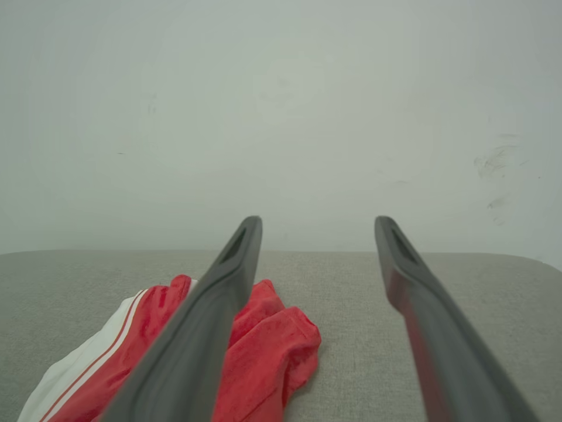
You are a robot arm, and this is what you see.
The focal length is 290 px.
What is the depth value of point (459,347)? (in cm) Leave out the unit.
5.7
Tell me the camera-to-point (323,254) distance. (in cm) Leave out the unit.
48.4
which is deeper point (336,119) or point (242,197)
point (242,197)
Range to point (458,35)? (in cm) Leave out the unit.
48.3
